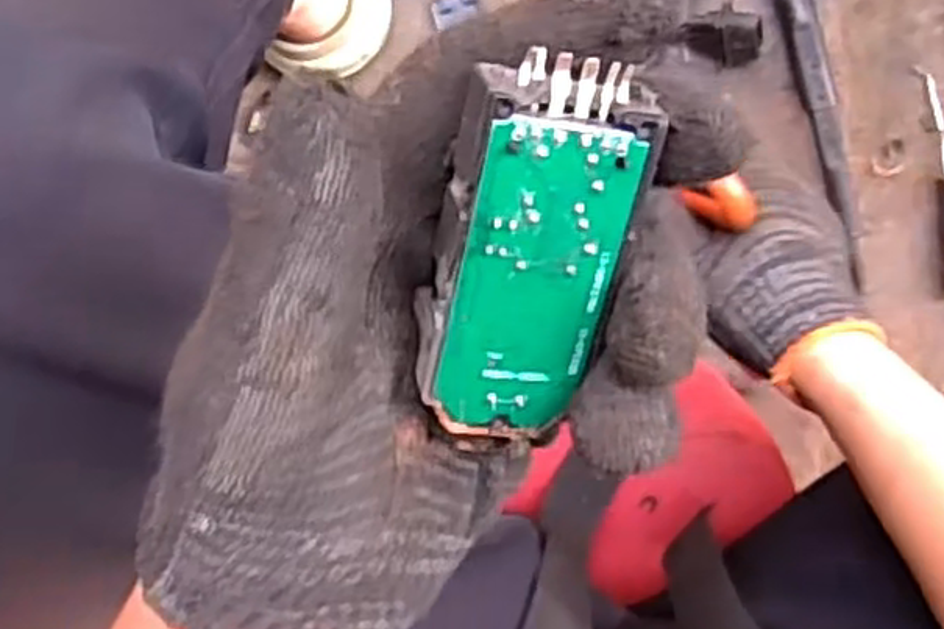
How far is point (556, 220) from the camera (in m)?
0.203
